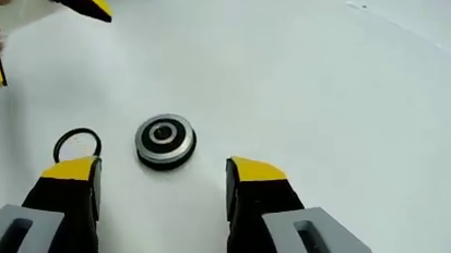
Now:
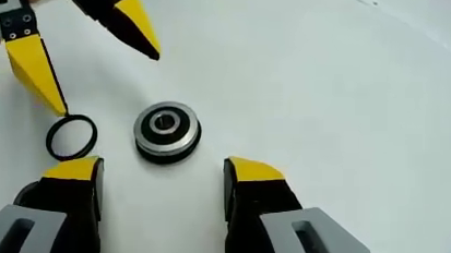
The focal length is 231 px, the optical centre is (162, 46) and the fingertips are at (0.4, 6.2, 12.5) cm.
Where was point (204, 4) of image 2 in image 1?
[197, 16]
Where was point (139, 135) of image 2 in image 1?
[140, 145]
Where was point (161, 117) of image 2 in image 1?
[159, 128]
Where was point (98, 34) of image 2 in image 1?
[95, 48]
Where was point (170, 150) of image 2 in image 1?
[168, 158]
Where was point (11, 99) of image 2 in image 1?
[15, 113]
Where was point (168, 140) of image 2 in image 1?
[166, 148]
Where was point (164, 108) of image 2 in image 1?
[162, 120]
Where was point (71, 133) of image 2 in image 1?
[76, 146]
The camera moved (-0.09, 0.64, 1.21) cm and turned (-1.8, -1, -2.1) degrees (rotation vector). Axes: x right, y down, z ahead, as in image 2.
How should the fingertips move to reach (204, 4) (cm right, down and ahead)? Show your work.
Match in image 1: (197, 16)
Lens distortion: small
With the camera's turn undone = (197, 16) rotated by (1.8, 1, 2.1) degrees = (203, 10)
Parallax in y = 10 - 4 = 6 px, too small to triangulate
Depth ≈ 32.9 cm
Right of the camera = (x - centre x) · depth / focal length = (204 - 162) · 32.9 / 231 = 6.0 cm
Down from the camera = (y - centre y) · depth / focal length = (4 - 46) · 32.9 / 231 = -6.0 cm
Offset = (right, down, depth) - fingertips = (6.0, -6.0, 32.9) - (0.4, 6.2, 12.5) = (5.6, -12.2, 20.4) cm
If I closed now, would that point be between the fingertips? no
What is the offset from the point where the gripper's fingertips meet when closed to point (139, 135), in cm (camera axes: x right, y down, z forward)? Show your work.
Match in image 1: (140, 145)
Lens distortion: small
With the camera's turn undone = (140, 145) rotated by (1.8, 1, 2.1) degrees = (141, 136)
Parallax in x = 141 - 139 = 2 px, too small to triangulate
Depth ≈ 13.7 cm
Right of the camera ≈ -1.5 cm
Down from the camera ≈ 5.6 cm
Offset = (right, down, depth) - fingertips = (-1.5, 5.6, 13.7) - (0.4, 6.2, 12.5) = (-1.9, -0.6, 1.2) cm
If I closed now, would that point be between the fingertips? maybe
